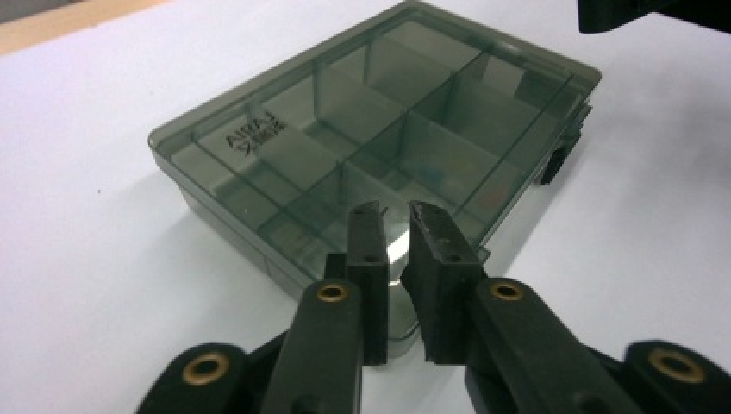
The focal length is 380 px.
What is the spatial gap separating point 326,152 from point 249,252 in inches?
2.23

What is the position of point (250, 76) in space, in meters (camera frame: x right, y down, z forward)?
(-0.082, -0.093, 0.266)

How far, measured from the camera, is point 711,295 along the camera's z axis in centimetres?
18.2

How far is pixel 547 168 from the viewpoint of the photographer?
8.13 inches

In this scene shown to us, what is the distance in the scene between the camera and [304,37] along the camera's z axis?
30.5 cm

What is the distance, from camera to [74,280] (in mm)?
162

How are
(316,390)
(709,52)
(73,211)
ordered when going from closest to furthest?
(316,390) → (73,211) → (709,52)

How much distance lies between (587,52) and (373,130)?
0.235 m

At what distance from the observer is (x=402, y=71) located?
232 millimetres

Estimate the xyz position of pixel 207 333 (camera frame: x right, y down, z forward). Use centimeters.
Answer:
(-6.5, 5.2, 15.3)

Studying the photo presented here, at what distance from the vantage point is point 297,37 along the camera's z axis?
0.304 m

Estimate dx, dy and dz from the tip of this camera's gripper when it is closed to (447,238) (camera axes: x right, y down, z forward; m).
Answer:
(0.009, 0.000, -0.027)

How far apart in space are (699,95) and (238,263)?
1.176 feet

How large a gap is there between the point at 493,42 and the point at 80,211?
25.1 cm

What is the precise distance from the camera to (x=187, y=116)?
16.8 centimetres

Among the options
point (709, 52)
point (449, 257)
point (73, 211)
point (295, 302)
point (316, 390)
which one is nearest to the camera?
point (316, 390)

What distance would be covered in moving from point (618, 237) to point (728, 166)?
0.116 meters

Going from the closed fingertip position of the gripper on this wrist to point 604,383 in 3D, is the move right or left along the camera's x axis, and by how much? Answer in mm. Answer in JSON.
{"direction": "right", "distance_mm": 22}

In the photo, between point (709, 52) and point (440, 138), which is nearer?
point (440, 138)

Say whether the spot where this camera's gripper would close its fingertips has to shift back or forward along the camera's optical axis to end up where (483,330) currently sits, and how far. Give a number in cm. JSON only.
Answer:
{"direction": "back", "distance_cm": 4.8}

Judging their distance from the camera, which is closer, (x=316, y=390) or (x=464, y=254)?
(x=316, y=390)

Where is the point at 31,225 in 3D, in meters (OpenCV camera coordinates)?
(-0.160, 0.008, 0.178)

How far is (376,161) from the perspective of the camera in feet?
0.618

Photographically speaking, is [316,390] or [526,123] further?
[526,123]

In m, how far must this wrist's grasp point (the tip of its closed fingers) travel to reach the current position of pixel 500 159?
0.079

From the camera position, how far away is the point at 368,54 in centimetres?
23.9

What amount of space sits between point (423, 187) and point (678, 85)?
25.1 centimetres
